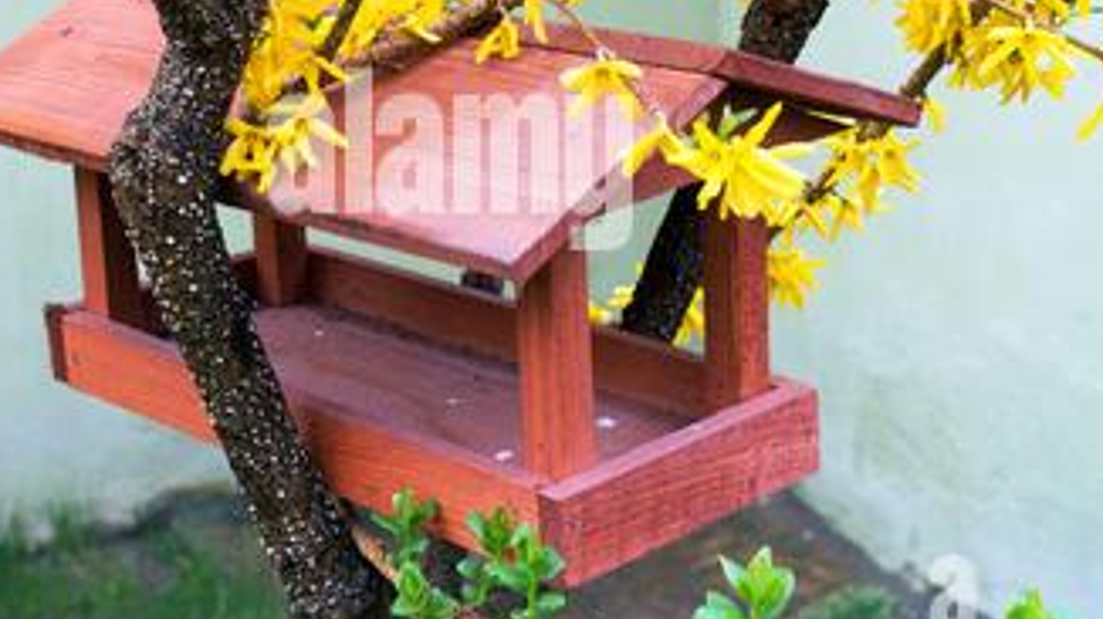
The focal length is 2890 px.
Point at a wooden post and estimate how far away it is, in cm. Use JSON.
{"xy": [556, 367], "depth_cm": 116.1}
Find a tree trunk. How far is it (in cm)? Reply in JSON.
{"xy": [241, 363], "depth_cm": 118.6}
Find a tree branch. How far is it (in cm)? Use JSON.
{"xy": [776, 35], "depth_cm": 134.3}
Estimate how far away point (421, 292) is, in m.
1.409
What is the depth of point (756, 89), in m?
1.183
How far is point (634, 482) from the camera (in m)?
1.173
